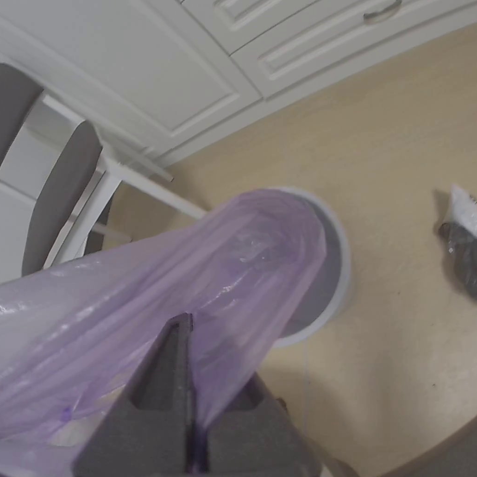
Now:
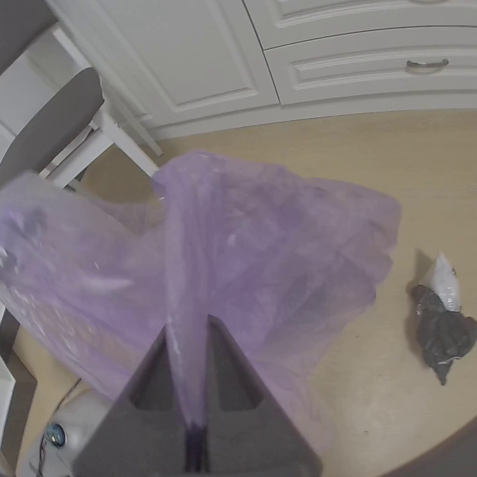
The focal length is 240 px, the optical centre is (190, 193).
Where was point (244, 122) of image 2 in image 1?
[237, 126]
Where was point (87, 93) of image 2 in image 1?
[86, 145]
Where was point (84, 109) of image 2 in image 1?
[88, 159]
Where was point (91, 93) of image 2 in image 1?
[90, 144]
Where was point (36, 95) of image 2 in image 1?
[45, 158]
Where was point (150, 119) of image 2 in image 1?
[152, 151]
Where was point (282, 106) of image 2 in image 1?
[266, 99]
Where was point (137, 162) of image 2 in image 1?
[151, 193]
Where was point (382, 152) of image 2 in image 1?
[372, 109]
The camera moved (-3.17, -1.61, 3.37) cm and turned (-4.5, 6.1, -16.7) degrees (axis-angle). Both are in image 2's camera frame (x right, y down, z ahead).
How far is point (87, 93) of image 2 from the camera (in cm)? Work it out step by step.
Same point in image 1: (86, 145)
Lens distortion: too large to triangulate
Depth by eye ≈ 42.3 cm
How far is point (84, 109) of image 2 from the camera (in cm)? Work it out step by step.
Same point in image 1: (88, 159)
Lens distortion: too large to triangulate
Depth by eye ≈ 38.2 cm
